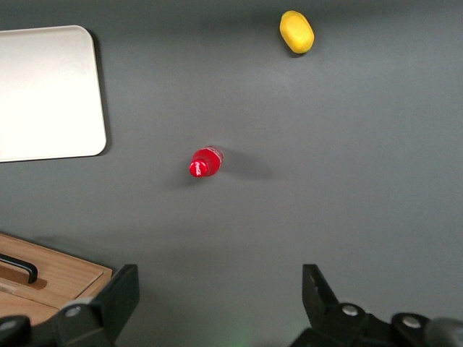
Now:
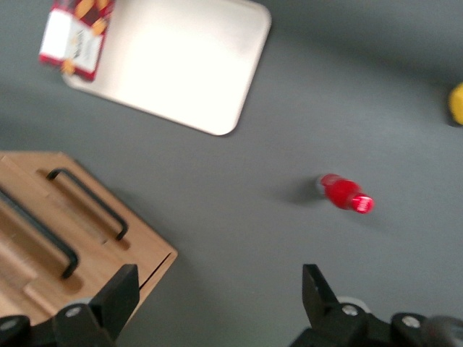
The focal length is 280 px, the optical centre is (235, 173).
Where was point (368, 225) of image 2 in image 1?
[264, 177]
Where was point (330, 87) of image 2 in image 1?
[173, 70]
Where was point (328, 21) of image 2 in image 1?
[144, 11]
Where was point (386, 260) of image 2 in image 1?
[294, 201]
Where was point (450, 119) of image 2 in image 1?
[290, 52]
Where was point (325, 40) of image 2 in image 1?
[149, 30]
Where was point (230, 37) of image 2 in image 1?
[67, 64]
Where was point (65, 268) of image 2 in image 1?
out of view
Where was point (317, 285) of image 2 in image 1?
on the gripper
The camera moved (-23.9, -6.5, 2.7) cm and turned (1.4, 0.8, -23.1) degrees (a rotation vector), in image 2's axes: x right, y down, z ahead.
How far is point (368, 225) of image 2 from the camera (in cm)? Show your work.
Match in image 1: (264, 177)
Lens distortion: small
With the camera's turn undone = (264, 177) rotated by (-1.4, -0.8, 23.1) degrees = (255, 194)
Parallax in x = 255 − 368 = -113 px
Pixels from centre = 255 − 235 = 20 px
Depth = (focal length × move right − pixels from centre × move ahead) ÷ parallax = (280 × (-23.9) − 20 × 2.7) ÷ (-113) = (-6692 − 54) ÷ (-113) = -6746 ÷ (-113) = 59.7 cm
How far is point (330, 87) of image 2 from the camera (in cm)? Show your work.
Match in image 1: (173, 70)
Lens distortion: small
With the camera's turn undone = (173, 70) rotated by (-1.4, -0.8, 23.1) degrees = (213, 61)
Parallax in x = 213 − 330 = -117 px
Pixels from centre = 213 − 235 = -22 px
Depth = (focal length × move right − pixels from centre × move ahead) ÷ parallax = (280 × (-23.9) − (-22) × 2.7) ÷ (-117) = (-6692 − (-59.4)) ÷ (-117) = -6632.6 ÷ (-117) = 56.7 cm
